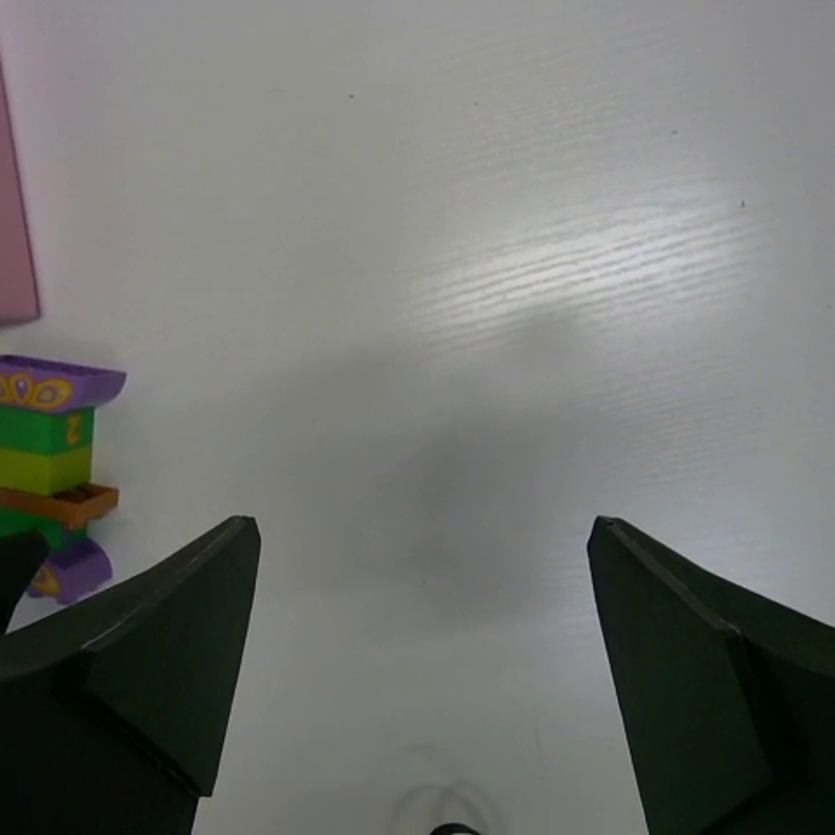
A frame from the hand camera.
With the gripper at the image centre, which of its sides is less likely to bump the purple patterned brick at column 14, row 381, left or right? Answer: right
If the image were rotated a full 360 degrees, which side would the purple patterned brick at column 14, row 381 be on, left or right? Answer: left
